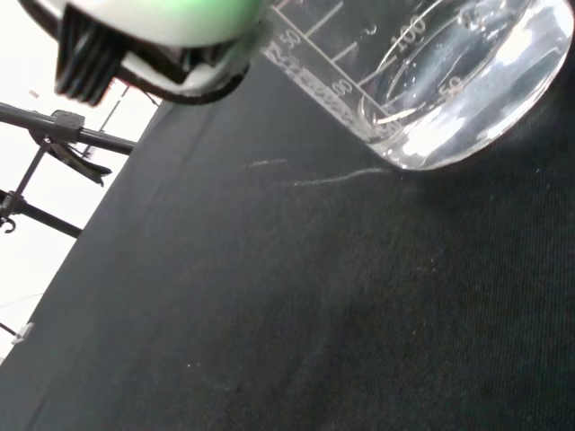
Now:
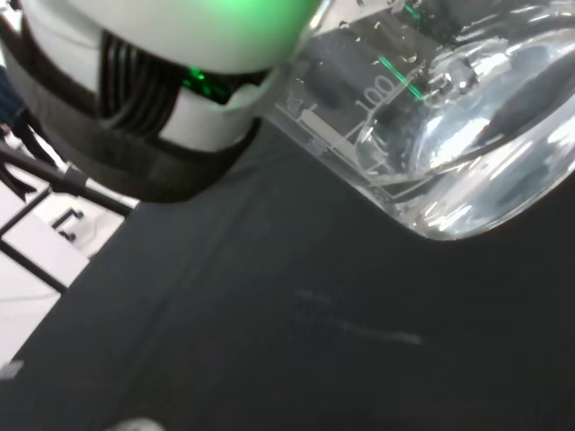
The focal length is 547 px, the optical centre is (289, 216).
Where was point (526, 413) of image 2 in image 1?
[526, 227]
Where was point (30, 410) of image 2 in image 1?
[25, 369]
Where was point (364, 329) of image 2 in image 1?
[313, 182]
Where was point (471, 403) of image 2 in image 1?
[439, 237]
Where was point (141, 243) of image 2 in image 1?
[134, 174]
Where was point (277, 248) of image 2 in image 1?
[240, 127]
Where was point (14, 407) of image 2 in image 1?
[17, 368]
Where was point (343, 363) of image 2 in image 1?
[286, 233]
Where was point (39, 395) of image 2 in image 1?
[35, 351]
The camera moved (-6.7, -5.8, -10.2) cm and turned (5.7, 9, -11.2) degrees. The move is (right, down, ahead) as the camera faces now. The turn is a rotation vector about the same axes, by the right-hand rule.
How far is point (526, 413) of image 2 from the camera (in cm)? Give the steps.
Match in image 1: (526, 227)
Lens distortion: small
With the camera's turn undone = (526, 227) rotated by (-5.7, -9, 11.2) degrees = (421, 315)
Parallax in x = 421 − 526 = -105 px
Pixels from centre = 421 − 289 = 132 px
Depth = (focal length × move right − pixels from centre × move ahead) / parallax = (547 × (-6.7) − 132 × (-10.2)) / (-105) = (-3664.9 − (-1346.4)) / (-105) = -2318.5 / (-105) = 22.1 cm
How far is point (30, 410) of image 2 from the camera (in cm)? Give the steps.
Match in image 1: (25, 369)
Lens distortion: small
With the camera's turn undone = (25, 369) rotated by (-5.7, -9, 11.2) degrees = (-136, 377)
Parallax in x = -136 − 30 = -166 px
Pixels from centre = -136 − 289 = -425 px
Depth = (focal length × move right − pixels from centre × move ahead) / parallax = (547 × (-6.7) − (-425) × (-10.2)) / (-166) = (-3664.9 − 4335) / (-166) = -7999.9 / (-166) = 48.2 cm
